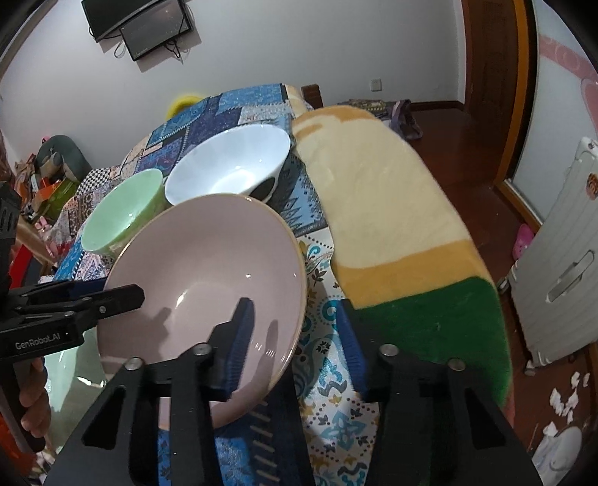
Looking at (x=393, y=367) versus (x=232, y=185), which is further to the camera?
(x=232, y=185)

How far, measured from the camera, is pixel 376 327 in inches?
5.03

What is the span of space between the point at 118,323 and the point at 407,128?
149.6cm

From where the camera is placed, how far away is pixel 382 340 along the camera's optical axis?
83 mm

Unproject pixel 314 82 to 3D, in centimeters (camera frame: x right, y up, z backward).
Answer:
(10.6, 104.5, -126.4)

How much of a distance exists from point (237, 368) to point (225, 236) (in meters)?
0.112

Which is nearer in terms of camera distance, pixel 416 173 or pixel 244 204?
pixel 244 204

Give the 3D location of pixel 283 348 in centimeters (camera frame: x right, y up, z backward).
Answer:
(-0.7, -5.0, -10.4)

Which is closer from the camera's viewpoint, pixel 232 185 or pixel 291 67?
pixel 232 185

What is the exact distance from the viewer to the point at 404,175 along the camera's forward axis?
7.15 inches

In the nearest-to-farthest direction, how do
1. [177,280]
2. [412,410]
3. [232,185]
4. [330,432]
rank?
[412,410] < [330,432] < [177,280] < [232,185]

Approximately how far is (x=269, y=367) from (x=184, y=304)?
0.108m

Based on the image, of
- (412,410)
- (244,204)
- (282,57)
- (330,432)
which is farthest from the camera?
(282,57)

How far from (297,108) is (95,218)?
0.512 m

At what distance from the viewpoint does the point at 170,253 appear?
0.568 feet

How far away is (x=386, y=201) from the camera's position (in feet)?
0.567

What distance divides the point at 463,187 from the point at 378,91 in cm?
92.8

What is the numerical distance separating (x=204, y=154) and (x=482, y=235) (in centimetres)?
109.0

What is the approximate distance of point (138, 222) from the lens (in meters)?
0.207

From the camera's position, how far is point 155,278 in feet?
0.550

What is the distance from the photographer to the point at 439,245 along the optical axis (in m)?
0.142

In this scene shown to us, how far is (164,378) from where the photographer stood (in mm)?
61

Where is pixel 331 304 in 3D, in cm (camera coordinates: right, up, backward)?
(2.1, -3.8, -14.4)
